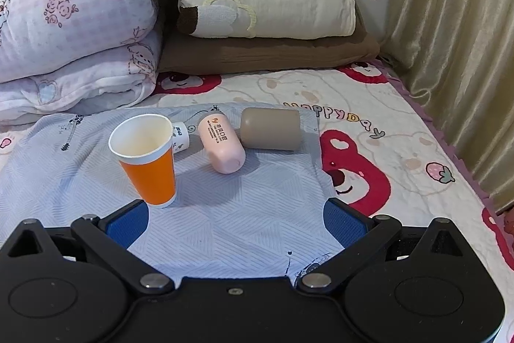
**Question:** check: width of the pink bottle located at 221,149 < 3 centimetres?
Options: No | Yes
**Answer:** No

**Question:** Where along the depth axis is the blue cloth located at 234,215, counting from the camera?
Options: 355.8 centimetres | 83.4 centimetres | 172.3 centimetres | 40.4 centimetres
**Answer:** 40.4 centimetres

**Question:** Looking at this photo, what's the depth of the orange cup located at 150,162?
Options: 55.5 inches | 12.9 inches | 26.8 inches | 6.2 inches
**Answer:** 12.9 inches

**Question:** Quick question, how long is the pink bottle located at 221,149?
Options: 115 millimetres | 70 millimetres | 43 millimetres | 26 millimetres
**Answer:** 115 millimetres

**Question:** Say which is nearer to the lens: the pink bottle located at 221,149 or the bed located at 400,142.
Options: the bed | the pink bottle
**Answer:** the pink bottle

